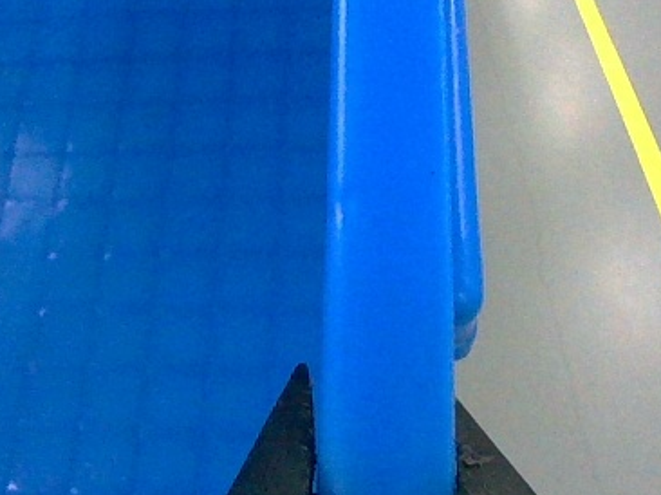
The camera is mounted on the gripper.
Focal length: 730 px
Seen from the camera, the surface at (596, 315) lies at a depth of 1369mm.
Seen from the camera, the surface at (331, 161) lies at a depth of 91mm.
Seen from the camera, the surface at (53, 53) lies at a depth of 289mm.
